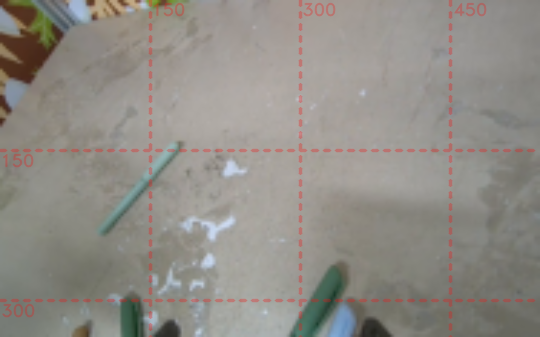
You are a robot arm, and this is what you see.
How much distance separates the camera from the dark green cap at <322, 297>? 8.1 inches.
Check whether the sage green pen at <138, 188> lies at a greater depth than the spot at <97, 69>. No.
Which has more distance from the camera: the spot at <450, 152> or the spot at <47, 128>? The spot at <47, 128>.
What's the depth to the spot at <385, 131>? 10.5 inches.
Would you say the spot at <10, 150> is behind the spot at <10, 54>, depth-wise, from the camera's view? No.
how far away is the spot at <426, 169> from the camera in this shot 9.4 inches.
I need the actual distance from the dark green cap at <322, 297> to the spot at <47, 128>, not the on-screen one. 21.3 inches.
